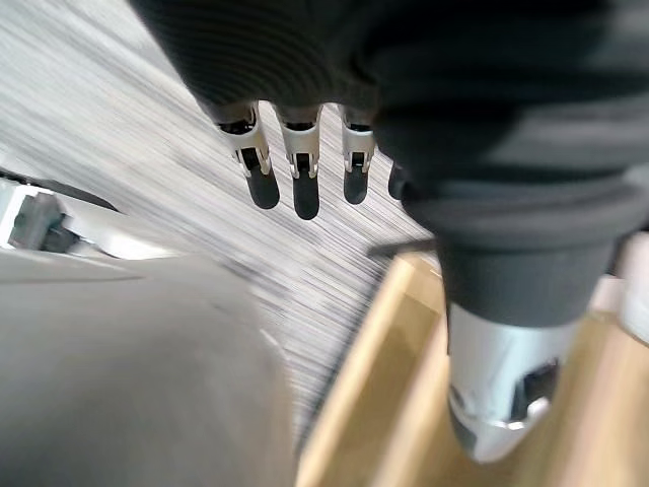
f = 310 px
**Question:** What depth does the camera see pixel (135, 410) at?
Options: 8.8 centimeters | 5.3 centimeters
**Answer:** 8.8 centimeters

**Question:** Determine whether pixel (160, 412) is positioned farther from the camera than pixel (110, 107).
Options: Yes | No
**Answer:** No

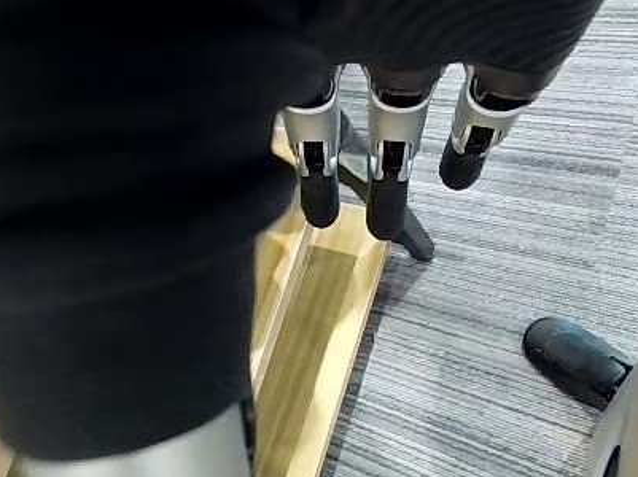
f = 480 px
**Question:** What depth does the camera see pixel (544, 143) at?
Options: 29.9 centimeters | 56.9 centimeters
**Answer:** 56.9 centimeters

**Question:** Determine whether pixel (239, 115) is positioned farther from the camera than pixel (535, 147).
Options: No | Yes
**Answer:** No

